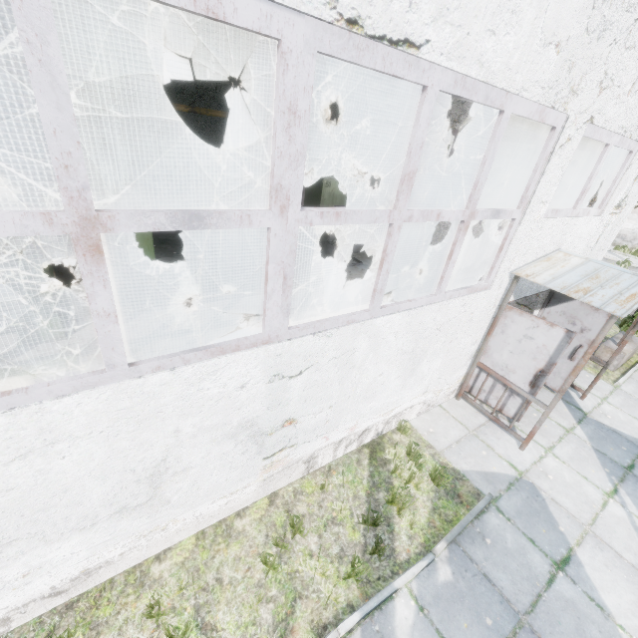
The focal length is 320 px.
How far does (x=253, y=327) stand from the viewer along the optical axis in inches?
319

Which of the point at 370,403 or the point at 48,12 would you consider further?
the point at 370,403

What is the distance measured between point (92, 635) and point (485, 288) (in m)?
6.60

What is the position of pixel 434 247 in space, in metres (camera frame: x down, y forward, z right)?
(-2.65, 11.85, 4.28)

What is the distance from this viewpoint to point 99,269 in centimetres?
206

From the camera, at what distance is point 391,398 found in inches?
209

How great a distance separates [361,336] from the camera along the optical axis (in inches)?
156

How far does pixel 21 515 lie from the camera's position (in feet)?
8.47

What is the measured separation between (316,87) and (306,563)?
60.7ft

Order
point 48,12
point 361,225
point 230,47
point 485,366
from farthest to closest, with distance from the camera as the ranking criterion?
point 230,47
point 361,225
point 485,366
point 48,12

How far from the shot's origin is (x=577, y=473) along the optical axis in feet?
18.7

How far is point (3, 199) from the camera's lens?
6.29 metres

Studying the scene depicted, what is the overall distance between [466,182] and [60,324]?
139 ft

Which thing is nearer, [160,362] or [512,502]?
[160,362]

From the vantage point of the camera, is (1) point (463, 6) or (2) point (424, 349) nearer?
(1) point (463, 6)

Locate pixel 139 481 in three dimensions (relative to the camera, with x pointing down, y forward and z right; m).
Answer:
(1.59, 3.11, -1.75)

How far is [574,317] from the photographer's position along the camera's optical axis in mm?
7004

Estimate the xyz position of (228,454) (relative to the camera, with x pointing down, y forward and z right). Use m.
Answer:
(1.55, 3.66, -1.04)

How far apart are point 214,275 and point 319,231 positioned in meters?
4.69

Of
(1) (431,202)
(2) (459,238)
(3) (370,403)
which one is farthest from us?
(1) (431,202)

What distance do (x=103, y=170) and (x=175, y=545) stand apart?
11067 millimetres

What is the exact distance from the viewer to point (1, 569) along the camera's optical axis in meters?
2.73

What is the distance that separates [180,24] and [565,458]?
16.3m
